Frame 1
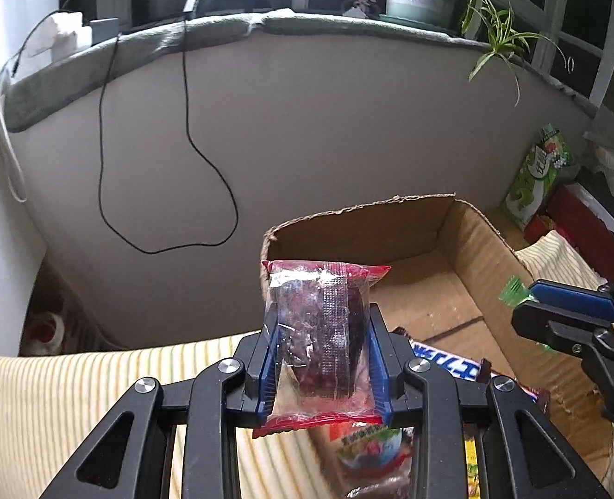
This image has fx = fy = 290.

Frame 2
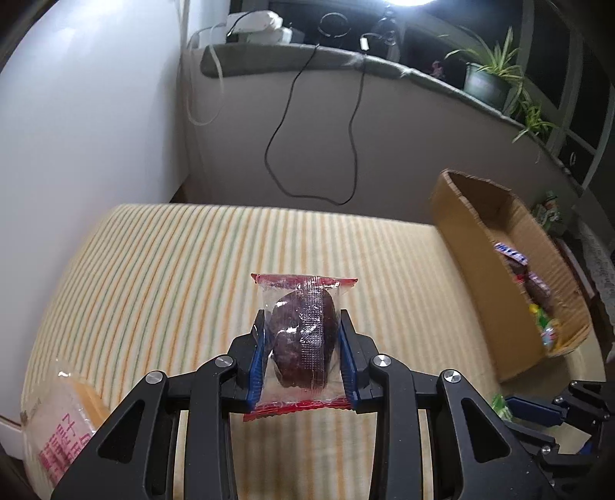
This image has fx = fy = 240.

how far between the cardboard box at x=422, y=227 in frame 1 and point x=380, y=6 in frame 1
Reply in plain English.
Between the cardboard box at x=422, y=227 in frame 1 and point x=380, y=6 in frame 1, the distance is 105.9 centimetres.

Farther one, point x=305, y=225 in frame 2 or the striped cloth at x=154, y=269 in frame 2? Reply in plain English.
As for point x=305, y=225 in frame 2 and the striped cloth at x=154, y=269 in frame 2, the farther away is point x=305, y=225 in frame 2.

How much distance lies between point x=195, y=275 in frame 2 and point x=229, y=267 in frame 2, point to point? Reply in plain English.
The direct distance between point x=195, y=275 in frame 2 and point x=229, y=267 in frame 2 works out to 3.1 centimetres.

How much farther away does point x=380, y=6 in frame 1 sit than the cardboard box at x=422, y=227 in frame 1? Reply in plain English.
The additional distance from the camera to point x=380, y=6 in frame 1, beyond the cardboard box at x=422, y=227 in frame 1, is 53.3 centimetres.

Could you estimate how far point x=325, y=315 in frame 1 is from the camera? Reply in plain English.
Point x=325, y=315 in frame 1 sits 9.1 centimetres from the camera.

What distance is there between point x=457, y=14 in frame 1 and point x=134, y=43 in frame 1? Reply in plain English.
The distance from point x=457, y=14 in frame 1 to point x=134, y=43 in frame 1 is 52.7 centimetres.

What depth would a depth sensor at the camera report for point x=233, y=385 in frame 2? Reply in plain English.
As far as I can tell, point x=233, y=385 in frame 2 is 7.2 centimetres from the camera.

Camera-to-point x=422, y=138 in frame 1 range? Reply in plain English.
Measured from the camera, point x=422, y=138 in frame 1 is 48.1 centimetres away.

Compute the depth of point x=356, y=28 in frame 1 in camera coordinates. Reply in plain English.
From where the picture was taken, point x=356, y=28 in frame 1 is about 31.1 centimetres away.

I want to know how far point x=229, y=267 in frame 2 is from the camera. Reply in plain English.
The camera's distance to point x=229, y=267 in frame 2 comes out to 19.3 centimetres.

